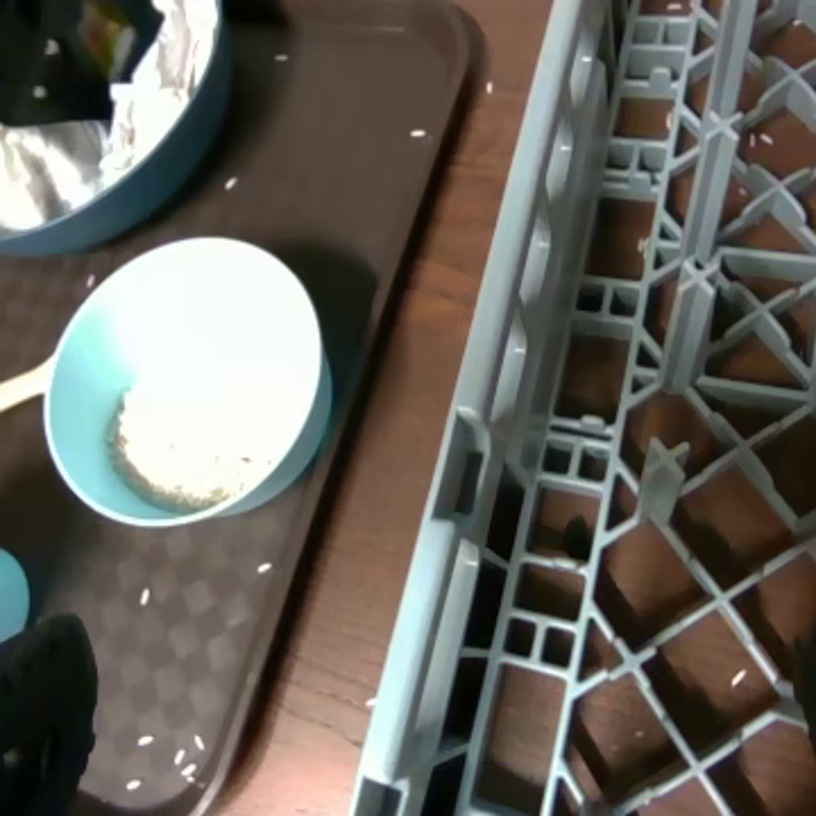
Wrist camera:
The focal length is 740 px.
Exercise: find the lateral displacement from the fingertips to the grey pegged dishwasher rack at pixel <740, 227>. In inches, please. Just the number. Count left as positive.
-4.8

Exercise: find the lateral displacement from the fingertips to the dark brown serving tray at pixel <352, 71>. In inches, please. Just the number. Count left as positive.
1.7

From the wrist camera's point of view, how high or low is the dark brown serving tray at pixel <352, 71> relative to the gripper's aim, in inches? Just the number. Count up as positive.
2.8

